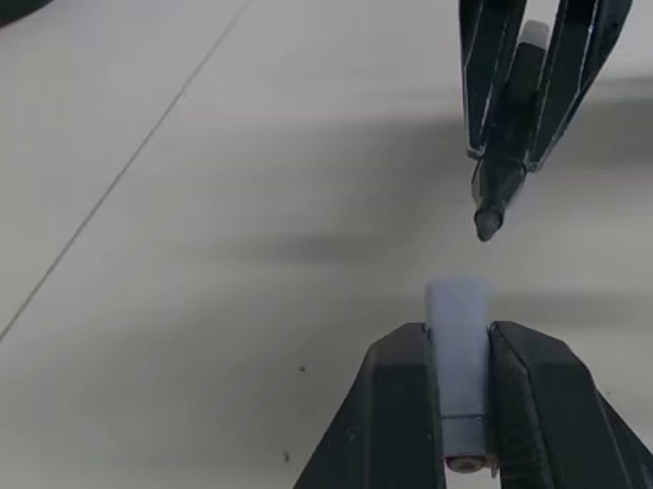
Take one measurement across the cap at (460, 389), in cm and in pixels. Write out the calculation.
Physical size ≈ 2.8 cm
Endpoints: (455, 277), (464, 472)
Apparent size = √((464 − 455)² + (472 − 277)²) = 195 px
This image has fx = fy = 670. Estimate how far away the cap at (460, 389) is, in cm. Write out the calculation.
Distance = focal length × physical size / apparent size = 670 × 2.8 / 195 = 9.6 cm
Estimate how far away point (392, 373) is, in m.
0.080
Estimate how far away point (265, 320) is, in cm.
20.6
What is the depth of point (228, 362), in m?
0.195
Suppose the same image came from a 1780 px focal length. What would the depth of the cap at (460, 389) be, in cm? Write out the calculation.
Distance = focal length × physical size / apparent size = 1780 × 2.8 / 195 = 25.6 cm
